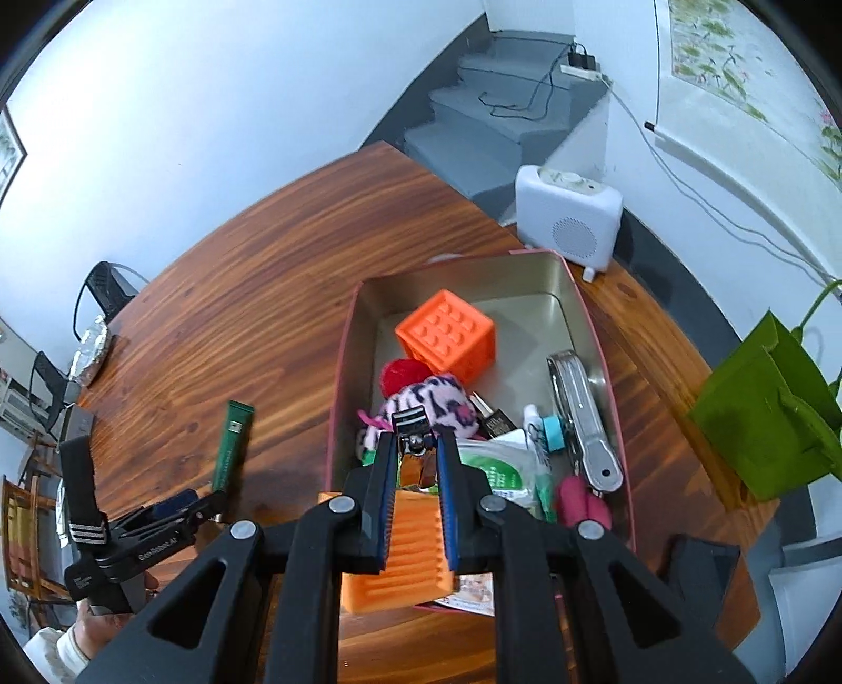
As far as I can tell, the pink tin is 20.9 cm from the camera.
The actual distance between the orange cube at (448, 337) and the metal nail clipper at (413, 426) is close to 11.1 cm.
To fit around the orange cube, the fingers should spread 7.8 cm.
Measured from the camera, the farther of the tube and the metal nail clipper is the tube.
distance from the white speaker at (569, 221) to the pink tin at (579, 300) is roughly 48.1 cm
